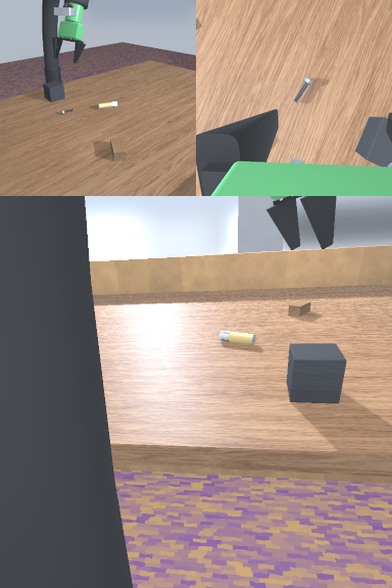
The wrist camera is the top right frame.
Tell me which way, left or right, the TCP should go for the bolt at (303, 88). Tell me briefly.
Pretty sure it's left.
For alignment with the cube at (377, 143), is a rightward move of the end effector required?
Yes.
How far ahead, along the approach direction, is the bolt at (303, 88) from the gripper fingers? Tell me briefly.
Roughly 16.7 centimetres ahead of the tips.
